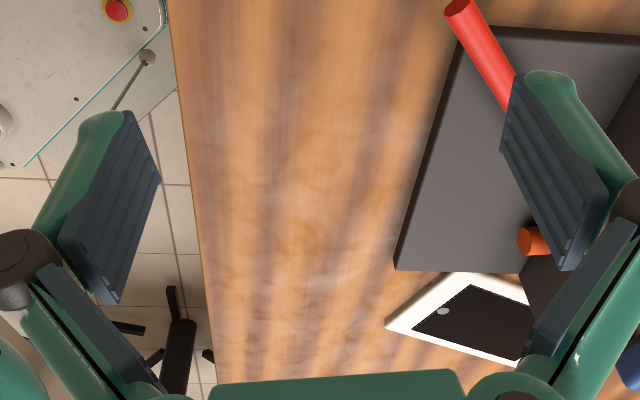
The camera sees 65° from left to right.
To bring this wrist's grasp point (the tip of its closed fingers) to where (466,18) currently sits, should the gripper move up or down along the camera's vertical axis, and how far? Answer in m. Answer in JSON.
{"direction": "up", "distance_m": 0.074}

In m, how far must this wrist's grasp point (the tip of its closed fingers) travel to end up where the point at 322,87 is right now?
0.192

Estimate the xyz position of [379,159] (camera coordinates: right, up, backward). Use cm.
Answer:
(4.3, 3.0, -36.4)

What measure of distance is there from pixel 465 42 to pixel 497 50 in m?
0.020

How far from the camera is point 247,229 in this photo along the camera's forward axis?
41.3 centimetres

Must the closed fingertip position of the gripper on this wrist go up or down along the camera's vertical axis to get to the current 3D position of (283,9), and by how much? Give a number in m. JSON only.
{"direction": "up", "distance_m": 0.089}

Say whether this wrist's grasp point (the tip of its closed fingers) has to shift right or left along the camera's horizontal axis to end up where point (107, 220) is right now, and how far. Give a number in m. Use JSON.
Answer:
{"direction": "left", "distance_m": 0.048}

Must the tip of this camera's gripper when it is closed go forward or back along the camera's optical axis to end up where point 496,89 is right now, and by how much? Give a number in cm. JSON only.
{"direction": "forward", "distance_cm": 15.5}

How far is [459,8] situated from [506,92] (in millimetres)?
61

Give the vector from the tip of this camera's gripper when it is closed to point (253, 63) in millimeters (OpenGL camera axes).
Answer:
(-42, 64, -171)

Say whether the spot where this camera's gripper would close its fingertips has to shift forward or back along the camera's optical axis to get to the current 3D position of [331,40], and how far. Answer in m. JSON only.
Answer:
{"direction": "forward", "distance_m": 0.162}

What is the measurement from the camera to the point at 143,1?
77.9 cm

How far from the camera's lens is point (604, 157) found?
3.89 inches

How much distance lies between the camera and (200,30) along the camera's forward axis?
29.0 centimetres

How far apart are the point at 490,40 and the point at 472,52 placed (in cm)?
1.1

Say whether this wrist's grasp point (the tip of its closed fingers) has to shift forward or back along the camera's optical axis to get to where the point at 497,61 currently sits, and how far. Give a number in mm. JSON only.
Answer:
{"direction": "forward", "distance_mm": 142}

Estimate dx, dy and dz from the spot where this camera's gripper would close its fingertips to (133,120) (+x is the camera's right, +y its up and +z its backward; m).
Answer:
(-0.049, 0.001, 0.008)

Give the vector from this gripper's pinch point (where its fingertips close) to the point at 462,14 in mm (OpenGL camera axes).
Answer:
(72, 76, -121)

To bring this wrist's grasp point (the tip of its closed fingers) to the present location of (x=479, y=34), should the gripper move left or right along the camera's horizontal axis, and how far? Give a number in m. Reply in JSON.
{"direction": "right", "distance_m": 0.084}

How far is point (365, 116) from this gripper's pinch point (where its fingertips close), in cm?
20.7
